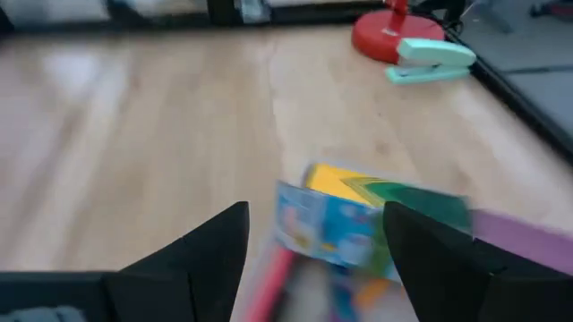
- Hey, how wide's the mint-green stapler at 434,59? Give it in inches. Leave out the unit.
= 2.2
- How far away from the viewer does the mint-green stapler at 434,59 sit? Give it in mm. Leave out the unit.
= 390
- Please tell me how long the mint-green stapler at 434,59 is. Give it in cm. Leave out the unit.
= 10.7
